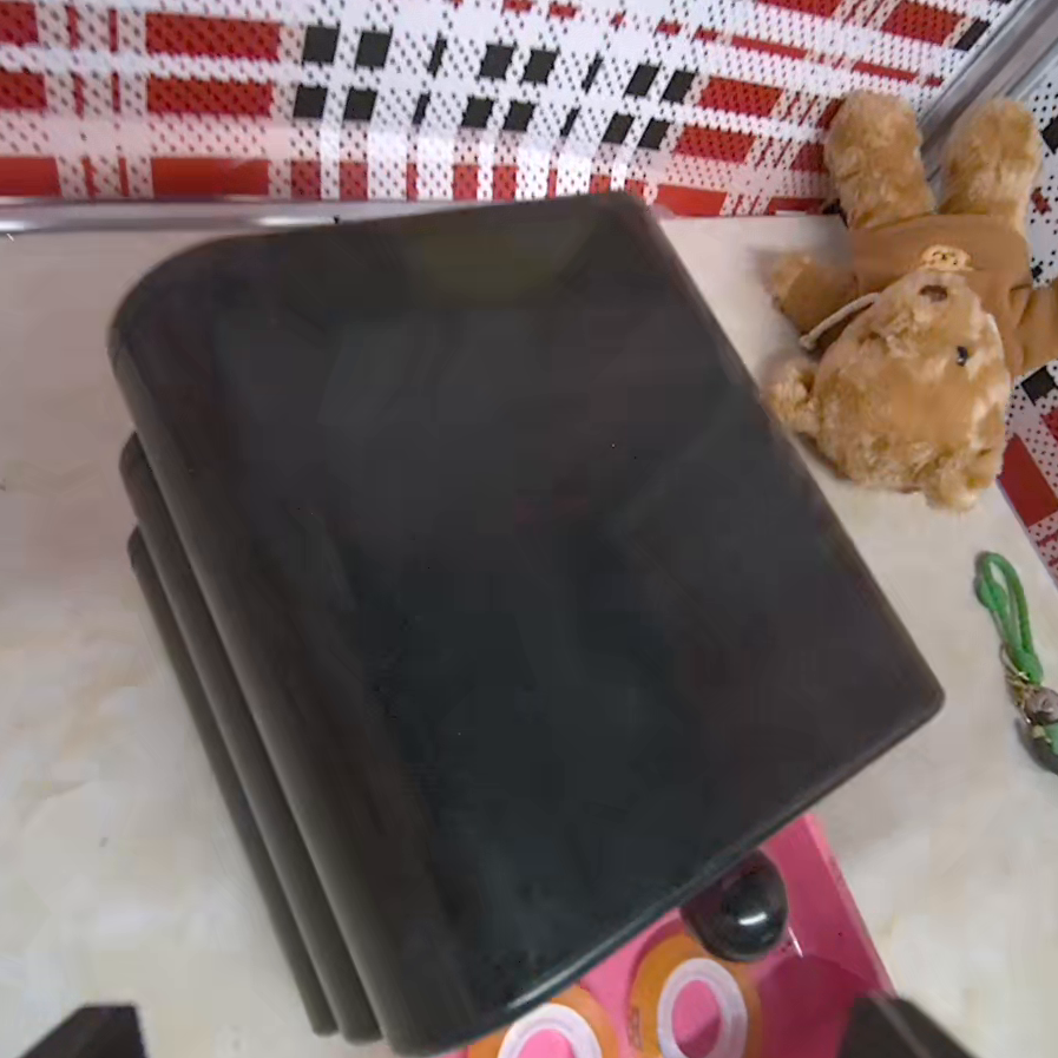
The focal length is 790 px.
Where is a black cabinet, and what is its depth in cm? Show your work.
Pixel: (523, 583)
Endpoints: (250, 235), (664, 914)
Span in the image = √((664 - 250)² + (914 - 235)²) = 795 px
Actual span ≈ 19.1 cm
Distance from the camera = focal length · actual span / span in the image = 790 · 19.1 / 795 = 19.0 cm
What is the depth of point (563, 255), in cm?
25.2
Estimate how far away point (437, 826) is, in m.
0.17
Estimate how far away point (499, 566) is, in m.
0.20
